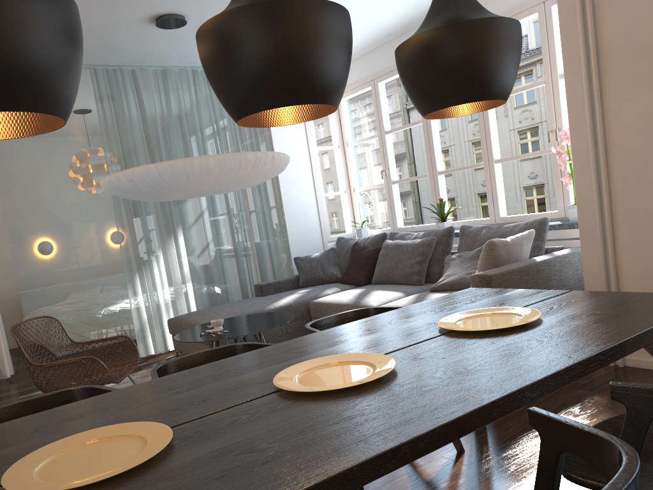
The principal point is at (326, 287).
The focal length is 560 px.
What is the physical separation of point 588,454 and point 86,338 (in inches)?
191

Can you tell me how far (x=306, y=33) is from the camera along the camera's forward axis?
1.32 meters

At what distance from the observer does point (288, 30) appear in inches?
51.5

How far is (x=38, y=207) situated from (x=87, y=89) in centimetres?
116

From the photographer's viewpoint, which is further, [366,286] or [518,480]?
[366,286]

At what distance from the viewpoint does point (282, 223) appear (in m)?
6.21

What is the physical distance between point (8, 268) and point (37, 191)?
2.29 ft

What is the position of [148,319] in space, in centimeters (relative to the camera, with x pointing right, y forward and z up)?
(-171, 542, -31)

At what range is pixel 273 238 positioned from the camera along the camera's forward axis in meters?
6.15

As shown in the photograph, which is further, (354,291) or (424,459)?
(354,291)

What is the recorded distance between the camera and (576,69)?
3213 mm

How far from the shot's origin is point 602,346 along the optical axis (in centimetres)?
151

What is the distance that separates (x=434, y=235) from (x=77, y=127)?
3.31m

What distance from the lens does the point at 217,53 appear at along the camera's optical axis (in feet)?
4.48

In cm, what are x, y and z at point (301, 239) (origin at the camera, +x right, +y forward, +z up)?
(-28, 635, 54)

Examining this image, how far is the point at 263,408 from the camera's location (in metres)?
1.43

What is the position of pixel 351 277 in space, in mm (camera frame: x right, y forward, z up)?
(243, 5447, 99)

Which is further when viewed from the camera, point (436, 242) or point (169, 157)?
point (169, 157)

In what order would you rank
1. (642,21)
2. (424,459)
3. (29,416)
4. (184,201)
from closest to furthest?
(29,416) → (424,459) → (642,21) → (184,201)

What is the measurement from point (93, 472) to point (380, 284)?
4.13 meters

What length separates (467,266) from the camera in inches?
166

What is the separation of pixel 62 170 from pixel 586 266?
14.1ft

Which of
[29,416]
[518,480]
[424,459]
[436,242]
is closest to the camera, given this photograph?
[29,416]
